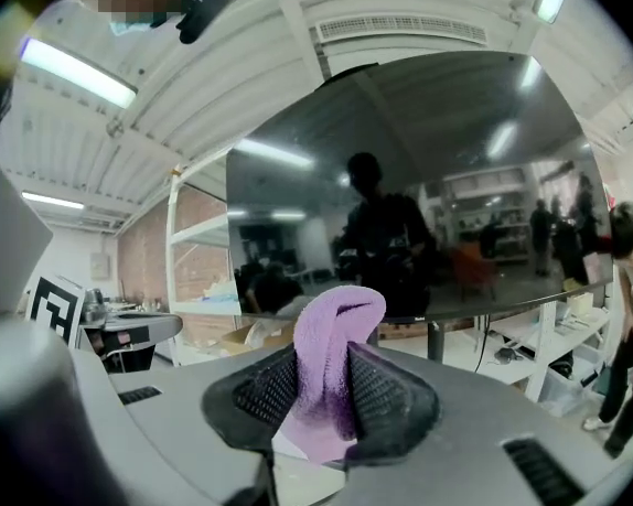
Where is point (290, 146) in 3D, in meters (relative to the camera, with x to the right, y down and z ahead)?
(-0.084, -0.341, 0.479)

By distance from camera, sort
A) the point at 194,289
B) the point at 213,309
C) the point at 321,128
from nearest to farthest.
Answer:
the point at 321,128 < the point at 213,309 < the point at 194,289

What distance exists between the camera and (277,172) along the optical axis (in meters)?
0.509

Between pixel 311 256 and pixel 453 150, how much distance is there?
1.455ft

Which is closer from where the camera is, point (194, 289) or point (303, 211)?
point (303, 211)

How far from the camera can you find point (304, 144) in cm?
45.4

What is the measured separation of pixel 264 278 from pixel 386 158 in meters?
0.513

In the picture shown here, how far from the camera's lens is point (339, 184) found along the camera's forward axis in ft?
1.351

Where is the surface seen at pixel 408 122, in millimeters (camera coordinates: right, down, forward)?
(219, -317, 311)

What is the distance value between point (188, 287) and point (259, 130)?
6.885ft

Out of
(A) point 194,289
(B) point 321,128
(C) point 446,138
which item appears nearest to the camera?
(C) point 446,138

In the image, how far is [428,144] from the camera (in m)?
0.297

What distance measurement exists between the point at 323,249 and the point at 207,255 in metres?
1.783

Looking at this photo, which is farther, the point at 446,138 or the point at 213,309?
the point at 213,309

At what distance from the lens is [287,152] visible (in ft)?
1.593

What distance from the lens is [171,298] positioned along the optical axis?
897 millimetres

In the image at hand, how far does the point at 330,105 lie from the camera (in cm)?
40.5

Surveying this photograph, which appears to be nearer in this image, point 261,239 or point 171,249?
point 261,239

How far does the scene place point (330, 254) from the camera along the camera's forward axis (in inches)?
17.27

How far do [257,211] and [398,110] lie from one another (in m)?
0.521

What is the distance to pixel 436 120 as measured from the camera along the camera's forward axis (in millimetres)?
278

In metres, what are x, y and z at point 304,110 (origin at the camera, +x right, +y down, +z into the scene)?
(-0.041, -0.462, 0.448)

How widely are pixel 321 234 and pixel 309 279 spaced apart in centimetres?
13.4
